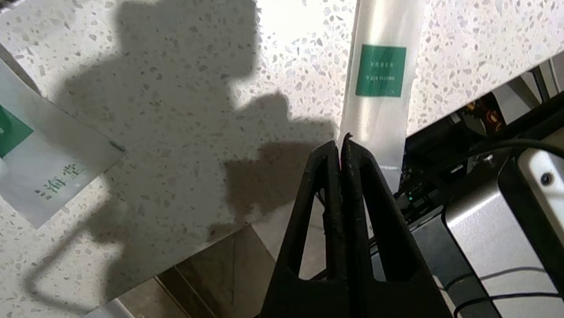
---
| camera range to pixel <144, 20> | 22.0 centimetres |
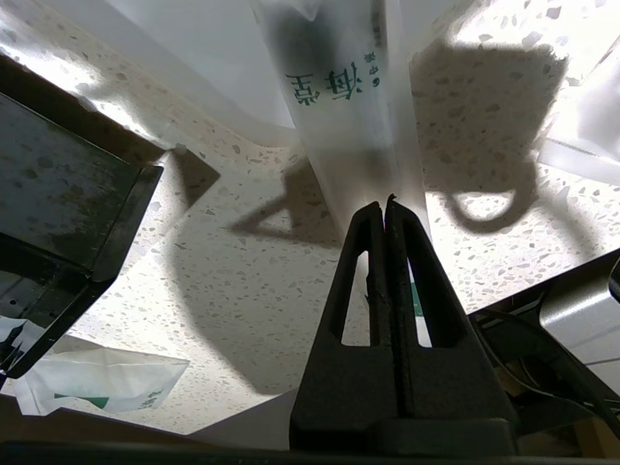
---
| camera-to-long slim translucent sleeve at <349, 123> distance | 11.3 centimetres |
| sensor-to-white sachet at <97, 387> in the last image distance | 25.3 centimetres |
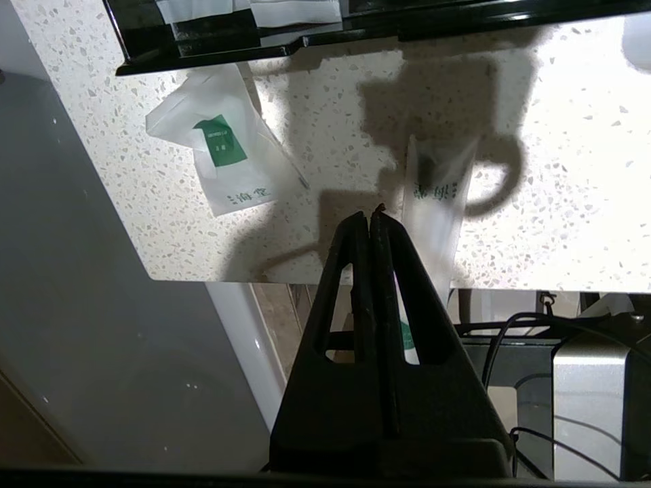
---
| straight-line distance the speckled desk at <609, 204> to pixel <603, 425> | 21.7 centimetres |
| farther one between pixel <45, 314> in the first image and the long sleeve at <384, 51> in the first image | pixel <45, 314> in the first image |
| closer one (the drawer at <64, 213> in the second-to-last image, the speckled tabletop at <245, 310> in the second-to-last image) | the drawer |
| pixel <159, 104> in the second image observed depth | 13.6 centimetres |
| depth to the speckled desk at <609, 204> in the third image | 22.9 centimetres |
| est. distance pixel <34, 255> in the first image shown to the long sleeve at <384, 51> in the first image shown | 24.2 centimetres |
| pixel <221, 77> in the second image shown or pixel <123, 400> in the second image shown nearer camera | pixel <221, 77> in the second image shown |
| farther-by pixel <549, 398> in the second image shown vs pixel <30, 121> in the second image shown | 21.7 centimetres |
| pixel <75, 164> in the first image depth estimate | 22.4 centimetres |
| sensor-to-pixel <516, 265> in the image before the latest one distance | 18.0 centimetres |
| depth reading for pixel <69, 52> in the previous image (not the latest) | 12.6 centimetres |
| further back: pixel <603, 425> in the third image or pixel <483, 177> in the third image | pixel <603, 425> in the third image |
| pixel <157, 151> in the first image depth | 24.2 centimetres |
